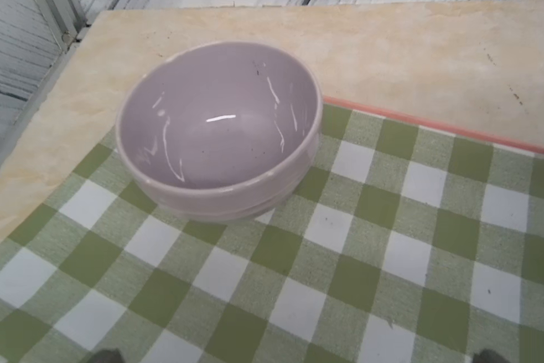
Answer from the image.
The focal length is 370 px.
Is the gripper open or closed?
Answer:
It looks open.
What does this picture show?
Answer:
A pale purple bowl sits on a green and white checked cloth on a light-coloured surface.
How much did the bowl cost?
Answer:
Can't tell from the photo.
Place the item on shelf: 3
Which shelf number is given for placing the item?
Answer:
The item should go on shelf 3.
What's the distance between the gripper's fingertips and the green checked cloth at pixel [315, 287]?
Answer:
about 10.5 cm
